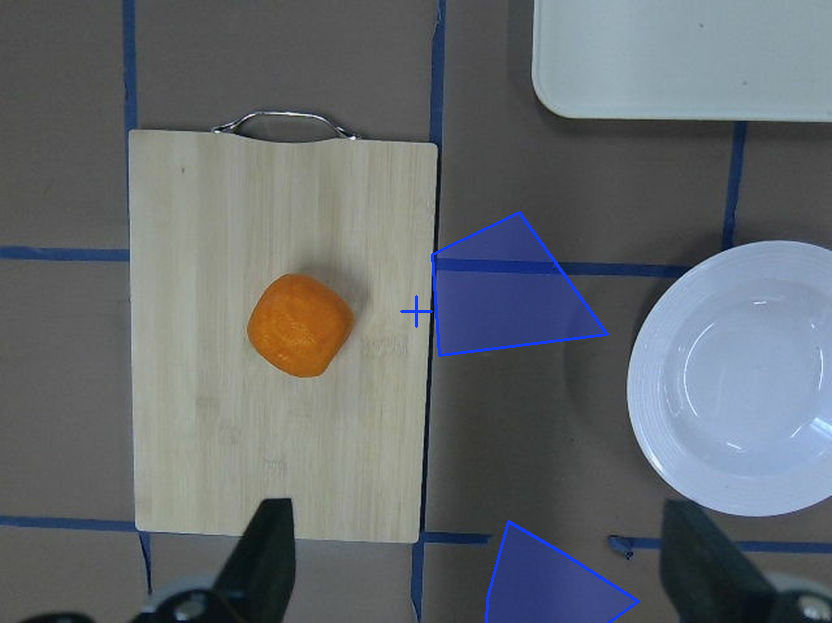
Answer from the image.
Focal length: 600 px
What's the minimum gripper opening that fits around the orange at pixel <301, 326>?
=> 6.9 cm.
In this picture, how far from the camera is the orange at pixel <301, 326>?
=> 42.7 cm.
